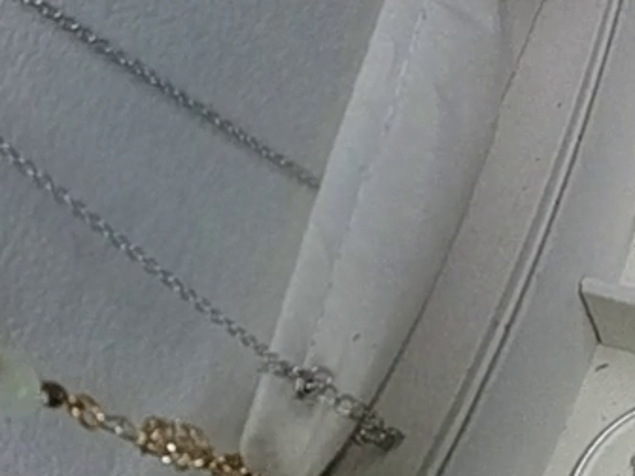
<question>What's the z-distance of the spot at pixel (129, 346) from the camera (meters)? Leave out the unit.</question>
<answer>0.099</answer>
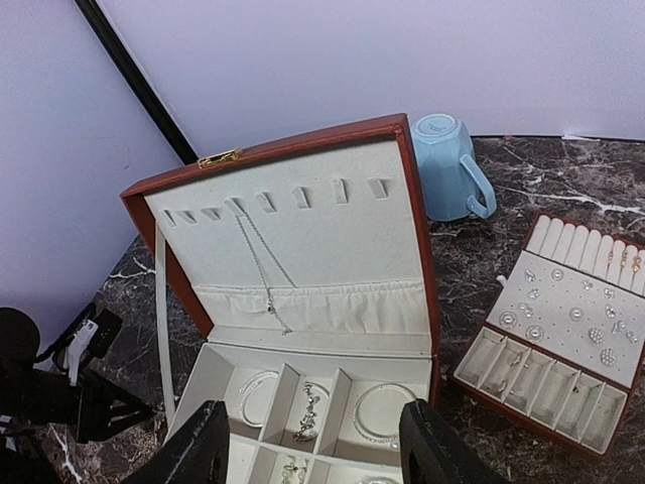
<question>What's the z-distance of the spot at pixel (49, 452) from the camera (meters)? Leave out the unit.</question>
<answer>0.369</answer>
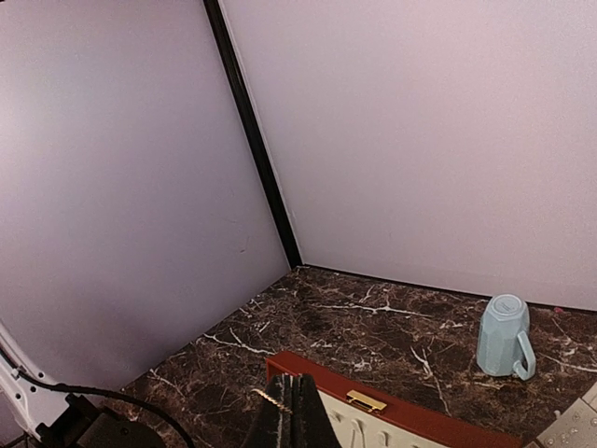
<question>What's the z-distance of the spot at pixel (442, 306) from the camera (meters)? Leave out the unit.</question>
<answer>0.576</answer>
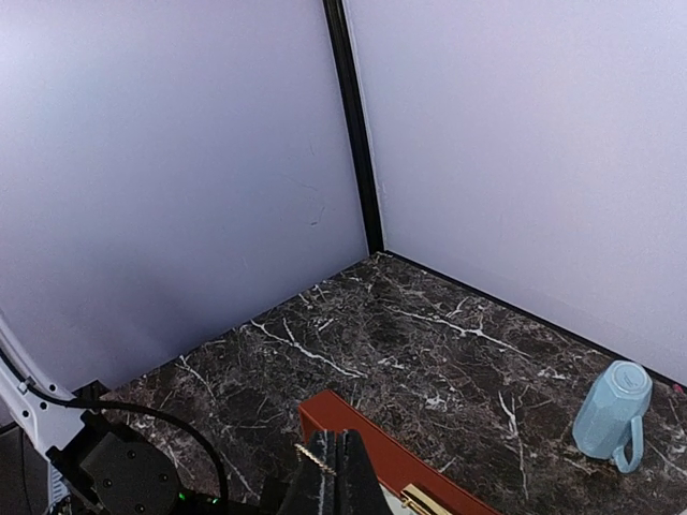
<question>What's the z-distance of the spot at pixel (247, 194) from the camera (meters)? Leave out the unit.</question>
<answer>0.713</answer>
